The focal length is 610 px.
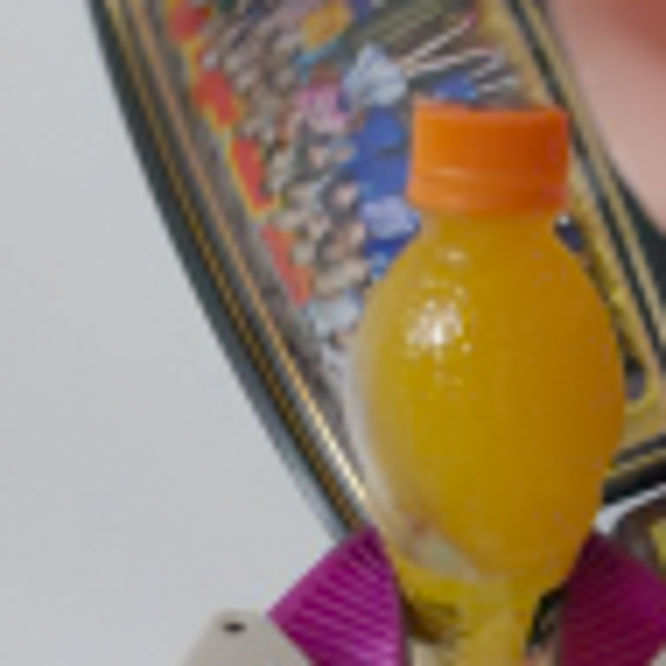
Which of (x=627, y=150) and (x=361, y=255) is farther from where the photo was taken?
(x=361, y=255)

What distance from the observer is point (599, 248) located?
15.92 inches

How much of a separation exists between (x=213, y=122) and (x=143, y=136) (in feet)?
0.201

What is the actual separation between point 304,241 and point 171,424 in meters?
0.257

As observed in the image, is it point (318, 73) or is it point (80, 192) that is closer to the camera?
point (318, 73)

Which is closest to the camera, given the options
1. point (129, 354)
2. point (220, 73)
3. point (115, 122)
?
point (220, 73)

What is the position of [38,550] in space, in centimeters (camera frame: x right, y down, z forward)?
(-40.5, 28.5, 69.9)

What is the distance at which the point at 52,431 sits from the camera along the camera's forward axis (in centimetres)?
64.5

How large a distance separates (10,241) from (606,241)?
0.587 m

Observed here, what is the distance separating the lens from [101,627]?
71.7 centimetres

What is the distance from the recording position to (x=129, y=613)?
27.39 inches

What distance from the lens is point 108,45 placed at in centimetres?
45.9

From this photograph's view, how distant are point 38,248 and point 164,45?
257 mm

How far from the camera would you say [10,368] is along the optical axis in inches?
25.03

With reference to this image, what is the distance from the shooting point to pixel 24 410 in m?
0.646

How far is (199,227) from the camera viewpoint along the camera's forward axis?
0.489m

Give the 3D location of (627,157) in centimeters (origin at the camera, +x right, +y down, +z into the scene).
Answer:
(7.3, -4.4, 13.7)

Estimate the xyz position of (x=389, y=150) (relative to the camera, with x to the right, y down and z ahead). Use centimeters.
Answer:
(3.7, -13.0, 42.6)

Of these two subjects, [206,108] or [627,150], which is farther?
[206,108]

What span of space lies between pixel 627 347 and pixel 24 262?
59.2 cm

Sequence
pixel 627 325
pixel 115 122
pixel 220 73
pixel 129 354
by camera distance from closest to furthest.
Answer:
1. pixel 627 325
2. pixel 220 73
3. pixel 115 122
4. pixel 129 354

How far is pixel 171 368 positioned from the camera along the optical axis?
59.4cm

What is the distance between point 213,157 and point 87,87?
0.618ft
